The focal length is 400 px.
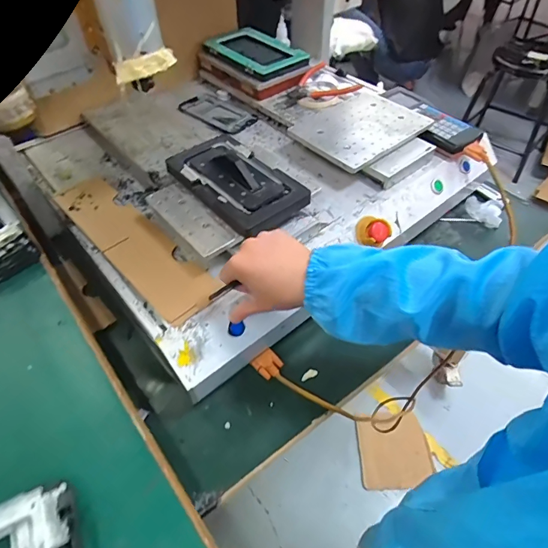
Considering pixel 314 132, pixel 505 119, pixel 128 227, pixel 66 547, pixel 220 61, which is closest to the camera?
pixel 66 547

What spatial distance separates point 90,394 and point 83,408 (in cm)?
1.4

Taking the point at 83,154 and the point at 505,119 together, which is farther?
the point at 505,119

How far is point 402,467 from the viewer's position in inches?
41.05

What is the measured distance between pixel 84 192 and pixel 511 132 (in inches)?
85.53

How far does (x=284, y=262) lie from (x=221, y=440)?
0.248 meters

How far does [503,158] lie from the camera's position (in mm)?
1755

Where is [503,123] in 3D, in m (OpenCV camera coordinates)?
(1.165, -0.764, 2.024)

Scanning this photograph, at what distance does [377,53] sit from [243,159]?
1.734m

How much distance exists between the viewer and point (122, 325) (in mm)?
593

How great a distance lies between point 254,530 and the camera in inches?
36.90

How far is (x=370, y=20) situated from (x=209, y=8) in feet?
4.768

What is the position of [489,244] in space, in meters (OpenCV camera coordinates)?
(0.388, -0.053, 0.719)

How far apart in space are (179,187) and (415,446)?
922 mm

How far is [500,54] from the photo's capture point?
68.50 inches

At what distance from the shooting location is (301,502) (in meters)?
0.998

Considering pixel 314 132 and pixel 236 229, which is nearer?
pixel 236 229

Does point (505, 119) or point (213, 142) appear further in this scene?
point (505, 119)

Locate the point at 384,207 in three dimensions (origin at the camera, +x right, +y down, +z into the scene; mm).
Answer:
(167, -100, 604)

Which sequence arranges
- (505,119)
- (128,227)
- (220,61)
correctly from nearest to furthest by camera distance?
1. (128,227)
2. (220,61)
3. (505,119)

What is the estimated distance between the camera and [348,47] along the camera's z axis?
1.833 m

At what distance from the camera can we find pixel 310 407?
51.6 cm

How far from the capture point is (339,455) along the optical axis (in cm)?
104.9
